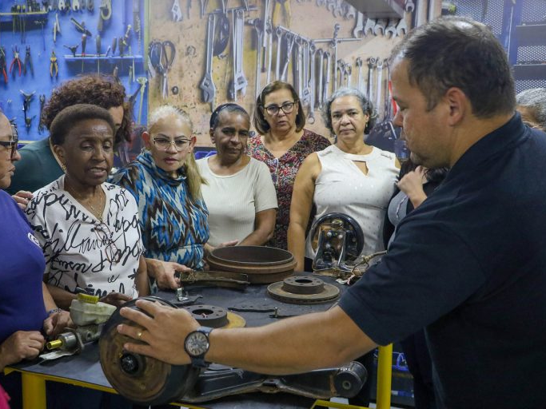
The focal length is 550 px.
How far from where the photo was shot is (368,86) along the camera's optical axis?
4.53 m

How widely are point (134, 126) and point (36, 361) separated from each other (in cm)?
375

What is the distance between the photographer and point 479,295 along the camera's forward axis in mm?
1211

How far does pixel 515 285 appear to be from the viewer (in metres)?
1.20

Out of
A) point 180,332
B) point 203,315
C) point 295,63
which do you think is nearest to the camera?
point 180,332

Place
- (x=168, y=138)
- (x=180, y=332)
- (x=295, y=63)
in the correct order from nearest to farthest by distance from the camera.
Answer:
(x=180, y=332)
(x=168, y=138)
(x=295, y=63)

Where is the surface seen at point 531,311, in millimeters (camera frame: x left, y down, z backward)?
(-566, 236, -1212)

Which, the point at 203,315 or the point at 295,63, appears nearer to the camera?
the point at 203,315

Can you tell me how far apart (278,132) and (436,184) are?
4.50 ft

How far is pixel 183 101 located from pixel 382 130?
1892 millimetres

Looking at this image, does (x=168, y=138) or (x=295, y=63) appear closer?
(x=168, y=138)

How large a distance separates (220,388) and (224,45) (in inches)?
157

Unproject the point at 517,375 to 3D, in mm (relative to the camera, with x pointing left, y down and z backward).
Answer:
(-556, 388, -1257)

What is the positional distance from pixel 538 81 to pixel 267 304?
2.89 m

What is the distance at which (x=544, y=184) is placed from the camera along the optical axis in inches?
48.0

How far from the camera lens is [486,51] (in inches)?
49.3

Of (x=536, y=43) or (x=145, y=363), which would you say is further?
(x=536, y=43)

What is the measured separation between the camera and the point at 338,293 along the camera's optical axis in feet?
7.96

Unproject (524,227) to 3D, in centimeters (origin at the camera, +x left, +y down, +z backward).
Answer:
(-54, 5, -118)

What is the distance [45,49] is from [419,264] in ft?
18.2

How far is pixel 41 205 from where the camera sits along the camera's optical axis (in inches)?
82.8

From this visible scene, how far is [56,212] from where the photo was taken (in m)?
2.11

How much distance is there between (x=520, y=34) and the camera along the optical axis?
3.97m
